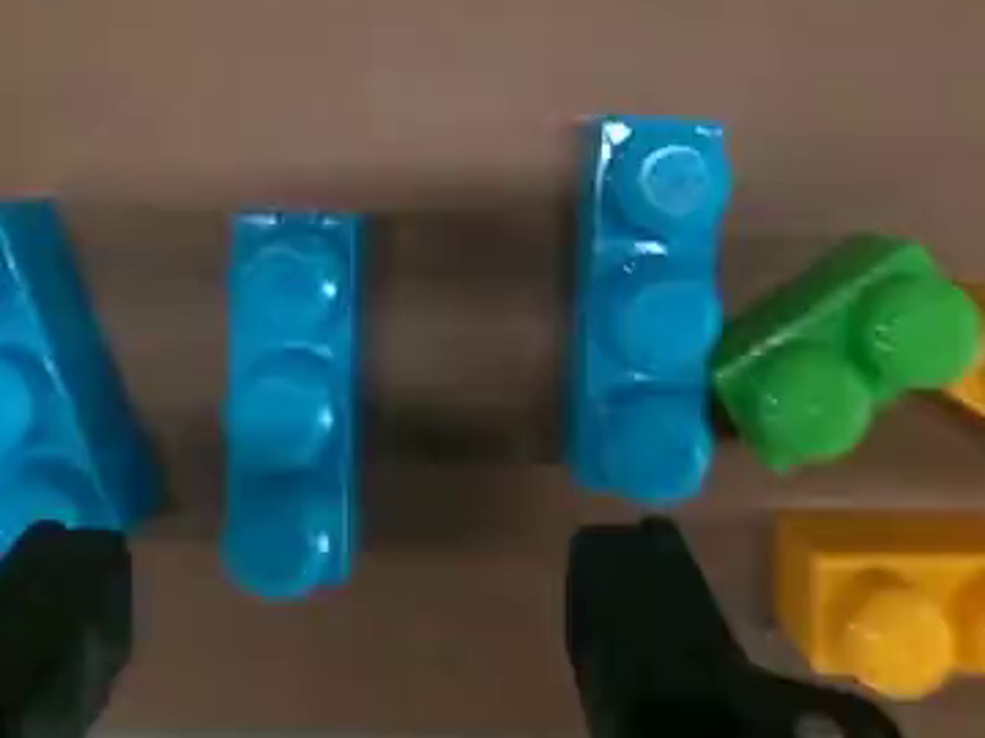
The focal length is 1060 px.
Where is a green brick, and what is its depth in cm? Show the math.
Pixel: (841, 345)
Edges: (732, 423), (948, 279)
Span in the image = √((948 - 732)² + (423 - 279)²) = 260 px
Real span ≈ 6.2 cm
Depth = focal length × real span / span in the image = 1060 × 6.2 / 260 = 25.3 cm
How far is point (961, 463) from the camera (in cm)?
30.3
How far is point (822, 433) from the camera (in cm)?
25.0
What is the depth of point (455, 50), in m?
0.304
